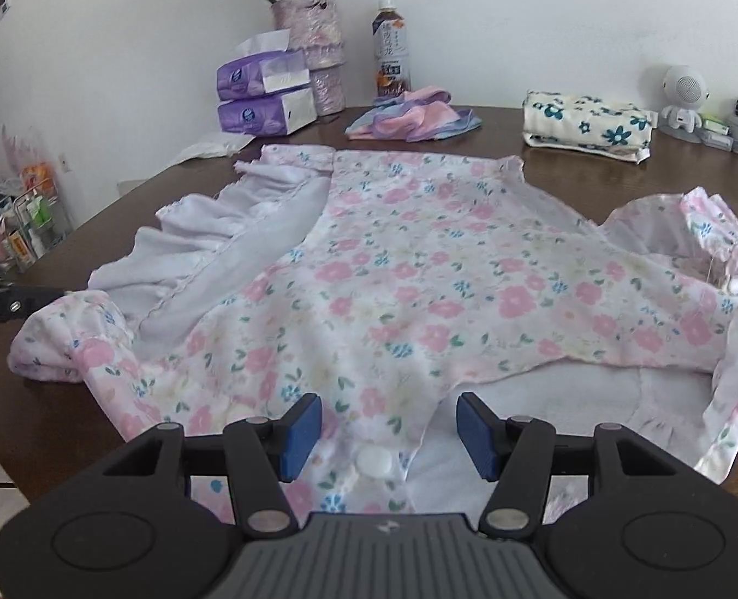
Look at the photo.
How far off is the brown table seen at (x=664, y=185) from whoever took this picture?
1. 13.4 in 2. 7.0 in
1.
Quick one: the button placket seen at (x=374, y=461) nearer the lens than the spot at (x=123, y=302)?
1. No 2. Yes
2.
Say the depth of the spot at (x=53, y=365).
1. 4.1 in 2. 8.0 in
2.
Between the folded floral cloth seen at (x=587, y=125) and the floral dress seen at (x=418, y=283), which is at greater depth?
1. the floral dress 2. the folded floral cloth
2.
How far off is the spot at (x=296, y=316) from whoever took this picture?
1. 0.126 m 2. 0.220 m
2.
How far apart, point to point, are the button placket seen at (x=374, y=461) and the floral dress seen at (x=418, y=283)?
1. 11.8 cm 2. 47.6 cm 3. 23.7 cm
1.
